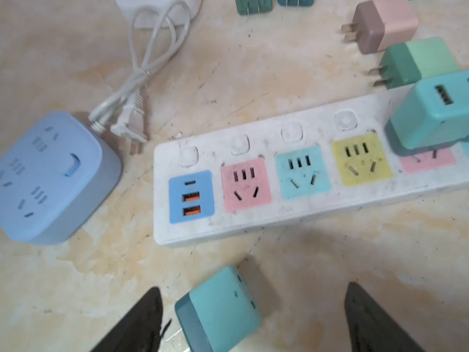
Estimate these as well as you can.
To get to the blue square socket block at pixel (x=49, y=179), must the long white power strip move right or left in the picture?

Left

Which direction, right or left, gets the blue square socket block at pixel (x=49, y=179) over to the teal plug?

Right

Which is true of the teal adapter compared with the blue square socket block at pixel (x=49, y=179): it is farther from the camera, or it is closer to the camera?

Closer

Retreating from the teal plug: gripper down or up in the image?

Up

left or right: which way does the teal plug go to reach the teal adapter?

Right

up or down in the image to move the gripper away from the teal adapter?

Down

